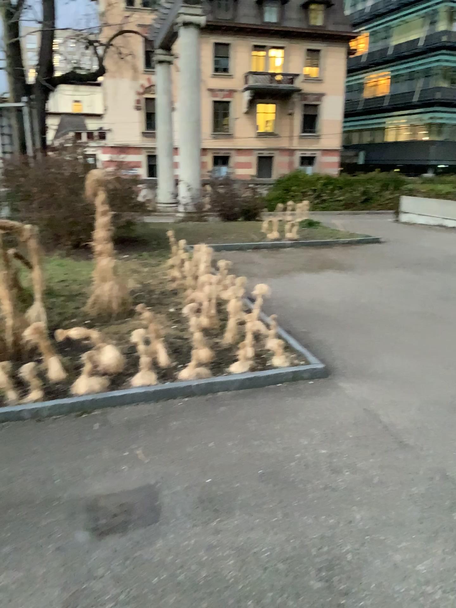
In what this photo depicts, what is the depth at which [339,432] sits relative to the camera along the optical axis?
9.35 ft

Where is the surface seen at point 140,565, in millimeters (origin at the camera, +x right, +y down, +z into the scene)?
(-333, 1028, 1933)

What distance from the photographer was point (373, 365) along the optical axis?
148 inches

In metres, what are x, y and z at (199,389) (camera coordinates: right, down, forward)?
(-0.19, 0.62, 3.39)

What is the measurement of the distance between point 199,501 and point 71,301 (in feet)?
10.3

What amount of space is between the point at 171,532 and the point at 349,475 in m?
0.90

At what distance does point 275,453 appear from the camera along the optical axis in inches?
105

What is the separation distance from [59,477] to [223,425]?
0.95 metres

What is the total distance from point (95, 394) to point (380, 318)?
2.78 meters

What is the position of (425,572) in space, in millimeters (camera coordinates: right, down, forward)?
(731, 1015, 1859)

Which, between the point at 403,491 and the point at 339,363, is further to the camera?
the point at 339,363

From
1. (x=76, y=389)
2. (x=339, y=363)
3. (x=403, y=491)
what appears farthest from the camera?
(x=339, y=363)

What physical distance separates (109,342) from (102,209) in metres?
1.55

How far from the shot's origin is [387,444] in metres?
2.71

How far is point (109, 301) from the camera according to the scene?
4625 millimetres

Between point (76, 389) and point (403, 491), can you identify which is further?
point (76, 389)

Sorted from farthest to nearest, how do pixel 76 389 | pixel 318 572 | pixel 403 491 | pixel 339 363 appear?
1. pixel 339 363
2. pixel 76 389
3. pixel 403 491
4. pixel 318 572

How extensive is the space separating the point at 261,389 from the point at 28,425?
148 cm

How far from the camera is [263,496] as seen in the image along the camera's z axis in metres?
2.32

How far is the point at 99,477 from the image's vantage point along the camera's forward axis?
8.19 ft

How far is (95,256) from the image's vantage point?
4.59 meters

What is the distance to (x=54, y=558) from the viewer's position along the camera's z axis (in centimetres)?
197
